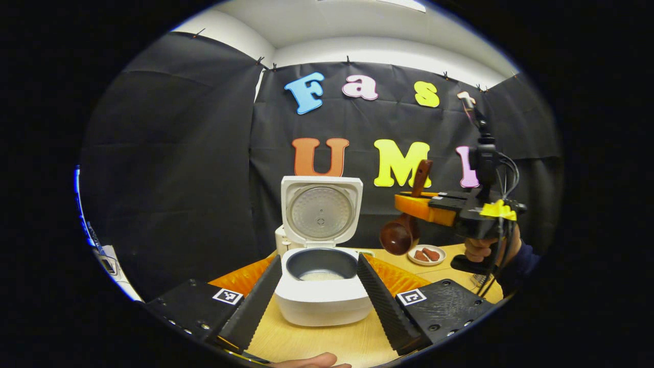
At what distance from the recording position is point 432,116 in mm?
785

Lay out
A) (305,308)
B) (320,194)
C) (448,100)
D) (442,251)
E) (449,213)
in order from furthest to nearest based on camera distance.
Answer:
(448,100) → (442,251) → (320,194) → (305,308) → (449,213)

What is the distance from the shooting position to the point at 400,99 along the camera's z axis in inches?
31.79

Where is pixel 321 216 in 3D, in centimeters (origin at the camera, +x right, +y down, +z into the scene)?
(-1.9, 9.9, 47.3)

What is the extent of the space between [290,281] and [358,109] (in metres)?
0.975

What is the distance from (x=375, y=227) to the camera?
86.7 cm

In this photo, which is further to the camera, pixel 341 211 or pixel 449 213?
pixel 341 211

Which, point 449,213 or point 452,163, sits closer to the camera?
point 449,213

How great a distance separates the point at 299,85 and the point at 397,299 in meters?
1.162

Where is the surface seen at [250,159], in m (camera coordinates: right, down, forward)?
(-0.463, -0.186, 0.876)

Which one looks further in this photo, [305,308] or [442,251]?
[442,251]

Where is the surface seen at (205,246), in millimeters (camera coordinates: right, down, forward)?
(-634, 344, 610)

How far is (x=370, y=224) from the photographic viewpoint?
0.870 m

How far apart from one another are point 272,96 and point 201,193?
31.33 inches

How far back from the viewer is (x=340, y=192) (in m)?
0.455

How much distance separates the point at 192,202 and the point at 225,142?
39.6cm

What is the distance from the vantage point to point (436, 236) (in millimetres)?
800

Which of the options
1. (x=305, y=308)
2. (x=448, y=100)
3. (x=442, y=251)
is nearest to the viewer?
(x=305, y=308)

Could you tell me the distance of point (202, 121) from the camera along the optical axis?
0.581 meters

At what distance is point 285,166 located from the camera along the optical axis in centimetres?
88.9

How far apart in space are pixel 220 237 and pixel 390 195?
970 millimetres

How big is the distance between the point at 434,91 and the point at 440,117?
243 mm

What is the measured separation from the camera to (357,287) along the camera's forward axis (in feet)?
0.827
